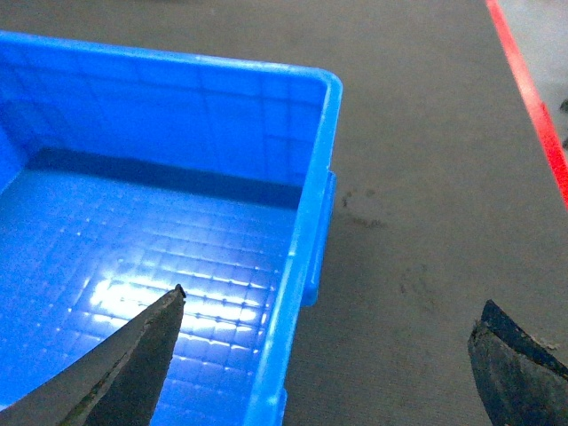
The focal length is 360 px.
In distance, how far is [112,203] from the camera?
1.478ft

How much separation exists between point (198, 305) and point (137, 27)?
69.0 centimetres

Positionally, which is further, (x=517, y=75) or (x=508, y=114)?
(x=517, y=75)

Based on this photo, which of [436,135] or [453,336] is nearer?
[453,336]

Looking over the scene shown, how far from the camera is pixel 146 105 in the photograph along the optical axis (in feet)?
1.327

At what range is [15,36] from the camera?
1.221 ft

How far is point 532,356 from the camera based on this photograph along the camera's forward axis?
0.078 meters

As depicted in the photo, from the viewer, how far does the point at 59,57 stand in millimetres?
379

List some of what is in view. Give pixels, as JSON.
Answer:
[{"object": "box", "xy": [177, 133]}]

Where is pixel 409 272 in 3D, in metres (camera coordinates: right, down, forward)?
(0.140, 0.060, 0.416)

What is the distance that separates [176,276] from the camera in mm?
392

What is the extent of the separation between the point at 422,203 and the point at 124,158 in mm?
413

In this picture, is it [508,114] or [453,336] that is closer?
[453,336]

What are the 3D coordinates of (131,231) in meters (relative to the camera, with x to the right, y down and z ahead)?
(-0.190, 0.013, 0.426)

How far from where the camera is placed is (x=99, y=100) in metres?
0.415

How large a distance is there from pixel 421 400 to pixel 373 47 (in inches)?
26.74

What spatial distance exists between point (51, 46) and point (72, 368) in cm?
41.3

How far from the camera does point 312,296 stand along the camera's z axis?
0.242 metres
